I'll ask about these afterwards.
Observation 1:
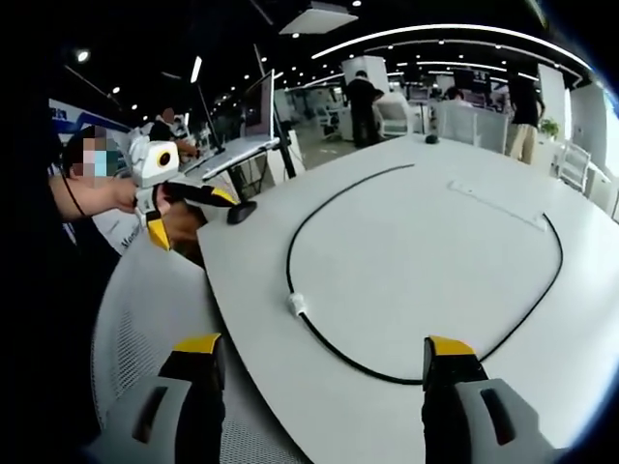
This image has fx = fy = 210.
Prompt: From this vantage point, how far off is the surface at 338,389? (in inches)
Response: 6.8

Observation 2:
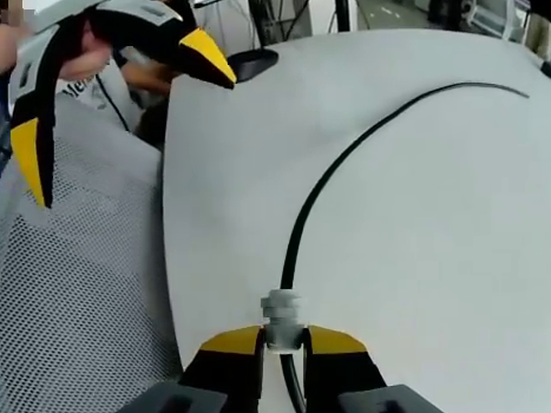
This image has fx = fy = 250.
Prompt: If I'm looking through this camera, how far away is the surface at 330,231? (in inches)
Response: 8.0

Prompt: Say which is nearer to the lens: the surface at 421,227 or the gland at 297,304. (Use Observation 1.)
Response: gland at 297,304

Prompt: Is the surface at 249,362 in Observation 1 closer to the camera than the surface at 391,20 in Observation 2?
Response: yep

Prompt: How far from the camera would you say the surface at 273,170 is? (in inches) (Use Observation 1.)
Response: 77.8

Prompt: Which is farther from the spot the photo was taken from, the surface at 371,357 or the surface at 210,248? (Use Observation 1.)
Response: surface at 210,248

